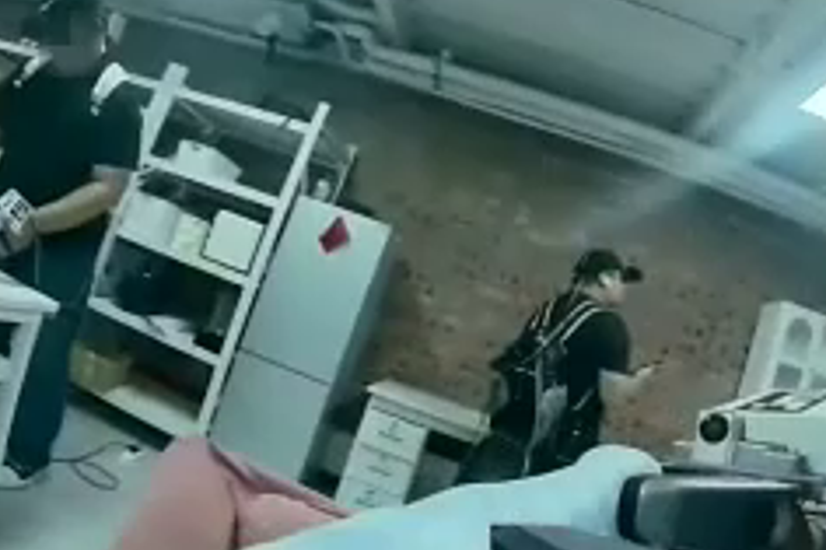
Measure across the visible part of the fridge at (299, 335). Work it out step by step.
True span ≈ 58.5 cm
Edge pixels: (251, 316), (357, 359)
Span in the image = sqrt((357 - 251)^2 + (359 - 316)^2) = 114 px
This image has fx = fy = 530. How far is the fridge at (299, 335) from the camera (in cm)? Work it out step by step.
Depth = focal length * true span / span in the image = 530 * 58.5 / 114 = 272.0 cm
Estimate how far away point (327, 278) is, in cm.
255.7
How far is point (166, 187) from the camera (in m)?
2.813
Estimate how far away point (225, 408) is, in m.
2.469
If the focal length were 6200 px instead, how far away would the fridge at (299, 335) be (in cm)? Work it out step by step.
Depth = focal length * true span / span in the image = 6200 * 58.5 / 114 = 3181.6 cm
